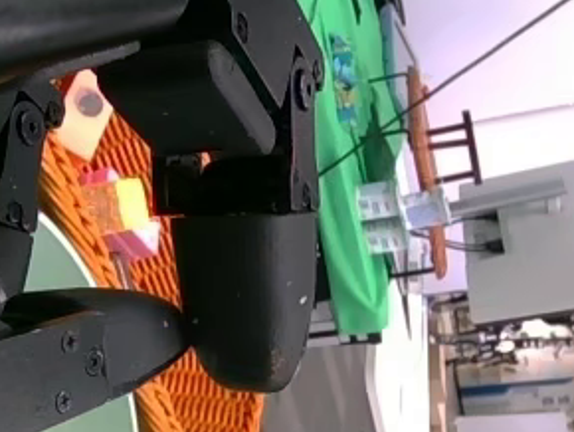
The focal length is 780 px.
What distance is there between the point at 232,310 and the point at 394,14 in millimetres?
1714

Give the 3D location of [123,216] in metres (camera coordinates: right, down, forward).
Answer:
(-0.079, 0.001, 0.369)

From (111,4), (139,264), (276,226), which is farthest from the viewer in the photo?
(139,264)

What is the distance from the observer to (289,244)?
145 millimetres

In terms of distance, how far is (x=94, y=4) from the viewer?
0.259ft

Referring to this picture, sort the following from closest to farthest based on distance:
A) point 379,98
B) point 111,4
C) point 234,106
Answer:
1. point 111,4
2. point 234,106
3. point 379,98

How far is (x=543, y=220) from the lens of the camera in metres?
1.608

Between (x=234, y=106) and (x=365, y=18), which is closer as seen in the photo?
(x=234, y=106)

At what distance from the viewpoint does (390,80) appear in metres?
1.524

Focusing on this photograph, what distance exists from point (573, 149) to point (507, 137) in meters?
0.185

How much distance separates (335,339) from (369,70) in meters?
0.488

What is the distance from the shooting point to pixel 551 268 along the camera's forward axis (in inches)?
57.94

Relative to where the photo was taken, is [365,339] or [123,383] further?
[365,339]

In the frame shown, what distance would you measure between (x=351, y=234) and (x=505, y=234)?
0.614 metres

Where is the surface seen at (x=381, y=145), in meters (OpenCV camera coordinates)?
(0.150, -0.114, 1.299)

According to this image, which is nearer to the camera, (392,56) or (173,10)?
(173,10)

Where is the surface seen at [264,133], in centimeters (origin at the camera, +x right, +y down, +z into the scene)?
(-0.4, -1.4, 13.0)

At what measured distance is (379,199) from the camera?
1111mm

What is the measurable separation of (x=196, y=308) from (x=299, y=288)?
20 millimetres

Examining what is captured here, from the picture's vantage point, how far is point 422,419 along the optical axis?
171.3cm

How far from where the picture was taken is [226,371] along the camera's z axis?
14.9cm

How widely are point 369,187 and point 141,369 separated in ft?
3.254

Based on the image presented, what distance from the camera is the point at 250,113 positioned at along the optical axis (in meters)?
0.125
